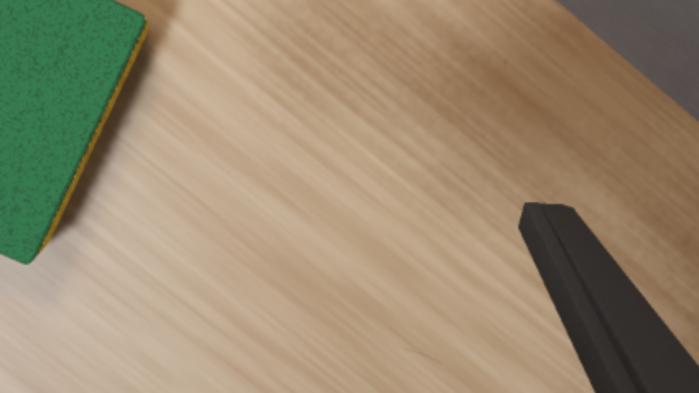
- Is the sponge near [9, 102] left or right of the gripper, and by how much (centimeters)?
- I'd say 8.2 cm to the left.
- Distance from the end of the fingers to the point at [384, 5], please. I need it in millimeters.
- 213 mm in a straight line.
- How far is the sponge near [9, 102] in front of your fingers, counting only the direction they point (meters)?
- 0.139 m ahead.
